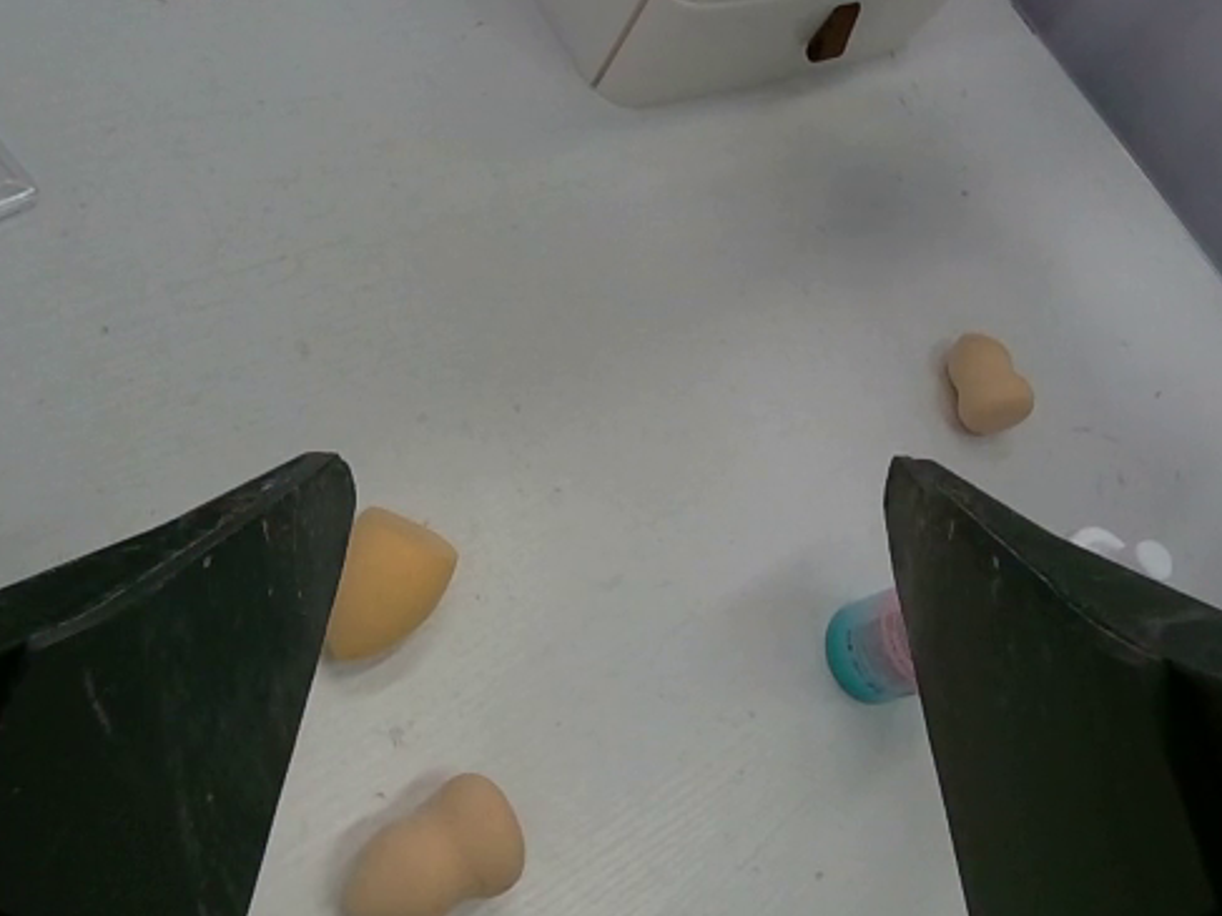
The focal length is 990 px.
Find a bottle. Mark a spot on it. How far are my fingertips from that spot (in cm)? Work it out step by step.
Where the fingertips would meet: at (613, 479), depth ≈ 14.9 cm
Bottle: at (864, 641), depth ≈ 41.0 cm
Forward = object depth - fingertip depth = 41.0 - 14.9 = 26.1 cm
Right of the fingertips ≈ 9.5 cm
Down from the fingertips ≈ 9.7 cm
Straight-line distance = √(forward² + right² + down²) = √(26.1² + 9.5² + 9.7²) = 29.4 cm
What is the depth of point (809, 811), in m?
0.396
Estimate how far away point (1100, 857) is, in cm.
7.8
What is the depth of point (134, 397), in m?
0.353
